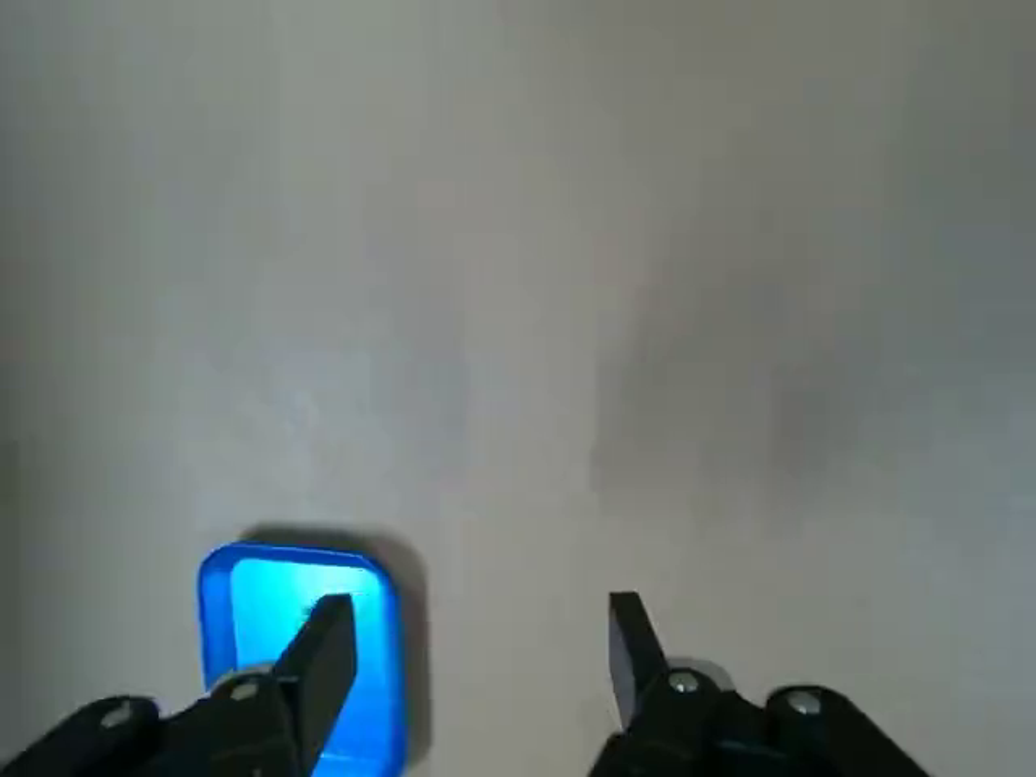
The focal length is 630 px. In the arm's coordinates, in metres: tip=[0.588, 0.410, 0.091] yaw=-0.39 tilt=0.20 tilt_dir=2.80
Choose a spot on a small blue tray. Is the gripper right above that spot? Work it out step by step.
Small blue tray: pixel (256, 590)
Spot straight below the gripper: (544, 505)
Offset right in the image ≈ -0.121 m
Offset up in the image ≈ -0.042 m
Image right, in the arm's axes = (cos(yaw), sin(yaw)) = (cos(-0.39), sin(-0.39)) = (0.925, -0.380)
Image up, in the arm's axes = (-sin(yaw), cos(yaw)) = (0.380, 0.925)
Move = offset right × image right + offset up × image up = -0.121 × (0.925, -0.380) + (-0.042) × (0.380, 0.925) = (-0.128, 0.007) m
Target = tip + move = (0.588, 0.410) + (-0.128, 0.007) = (0.460, 0.417) m
Length of the move = √((-0.128)² + 0.007²) = 0.128 m
Lined up (within 0.02 m)? 0.128 ≥ 0.02, so no
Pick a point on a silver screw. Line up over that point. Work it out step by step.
Silver screw: pixel (682, 680)
Spot straight below the gripper: (544, 505)
Offset right in the image ≈ 0.045 m
Offset up in the image ≈ 0.013 m, ignoring height (the point only appears below the landing spot because of the viewpoint)
Image right, in the arm's axes = (cos(yaw), sin(yaw)) = (cos(-0.39), sin(-0.39)) = (0.925, -0.380)
Image up, in the arm's axes = (-sin(yaw), cos(yaw)) = (0.380, 0.925)
Move = offset right × image right + offset up × image up = 0.045 × (0.925, -0.380) + 0.013 × (0.380, 0.925) = (0.047, -0.005) m
Target = tip + move = (0.588, 0.410) + (0.047, -0.005) = (0.635, 0.405) m
Length of the move = √(0.047² + (-0.005)²) = 0.047 m
Already lined up (within 0.02 m)? 0.047 ≥ 0.02, so no
